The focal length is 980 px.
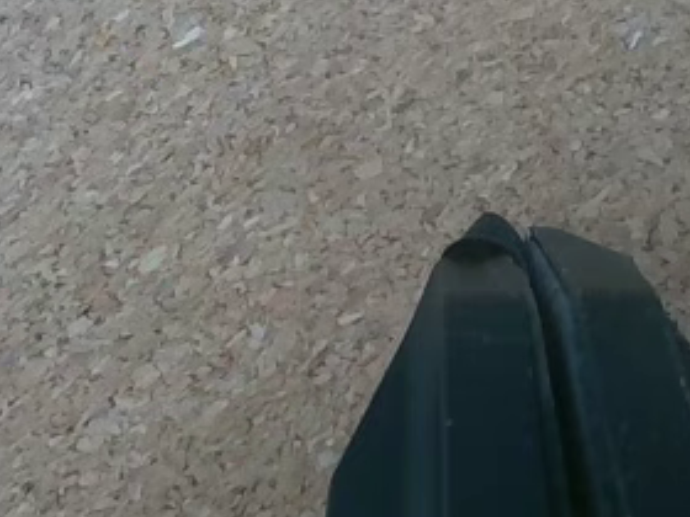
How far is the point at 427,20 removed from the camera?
12.8 centimetres

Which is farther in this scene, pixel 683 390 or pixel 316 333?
pixel 316 333

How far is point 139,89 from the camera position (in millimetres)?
134

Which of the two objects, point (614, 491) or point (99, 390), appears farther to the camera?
point (99, 390)

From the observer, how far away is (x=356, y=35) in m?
0.130

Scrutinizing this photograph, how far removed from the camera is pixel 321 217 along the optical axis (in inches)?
4.57

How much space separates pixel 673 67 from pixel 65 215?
7.8 centimetres

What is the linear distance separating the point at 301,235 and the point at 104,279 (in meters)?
0.024

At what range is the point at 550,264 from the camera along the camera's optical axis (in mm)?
89

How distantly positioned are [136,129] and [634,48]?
0.065m

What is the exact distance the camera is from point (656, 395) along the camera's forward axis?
70 mm

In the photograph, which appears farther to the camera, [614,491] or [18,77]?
[18,77]

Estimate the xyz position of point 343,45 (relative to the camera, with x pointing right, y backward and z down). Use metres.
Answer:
(0.000, -0.130, -0.029)

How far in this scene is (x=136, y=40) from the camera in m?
0.139

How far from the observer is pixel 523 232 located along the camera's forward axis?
10.8 centimetres

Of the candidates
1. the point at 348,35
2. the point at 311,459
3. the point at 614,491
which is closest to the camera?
the point at 614,491

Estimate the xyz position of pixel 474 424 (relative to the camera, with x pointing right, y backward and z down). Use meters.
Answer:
(0.009, -0.067, 0.011)

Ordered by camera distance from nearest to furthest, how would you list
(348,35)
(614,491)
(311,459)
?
1. (614,491)
2. (311,459)
3. (348,35)

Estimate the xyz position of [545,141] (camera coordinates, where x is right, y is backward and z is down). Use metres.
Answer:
(0.024, -0.114, -0.014)

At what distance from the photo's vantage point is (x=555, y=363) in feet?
0.250

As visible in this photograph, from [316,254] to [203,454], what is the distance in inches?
0.99
